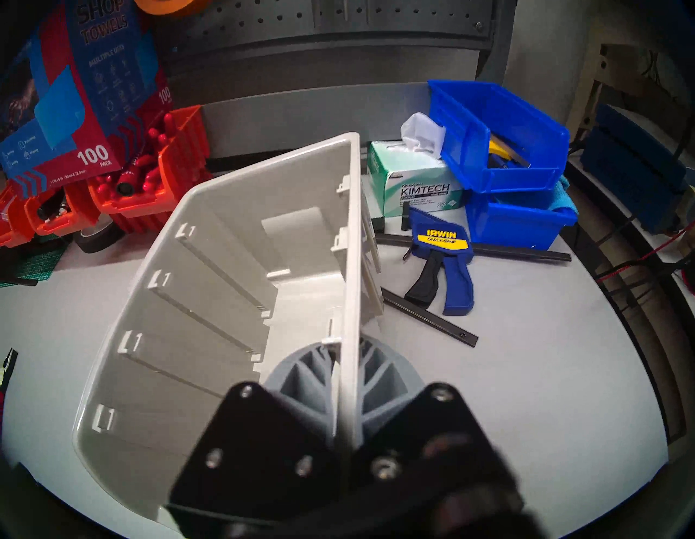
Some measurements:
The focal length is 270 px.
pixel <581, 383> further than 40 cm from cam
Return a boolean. false
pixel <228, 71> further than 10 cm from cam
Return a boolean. true
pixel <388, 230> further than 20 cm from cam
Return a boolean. true
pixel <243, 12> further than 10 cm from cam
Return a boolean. true
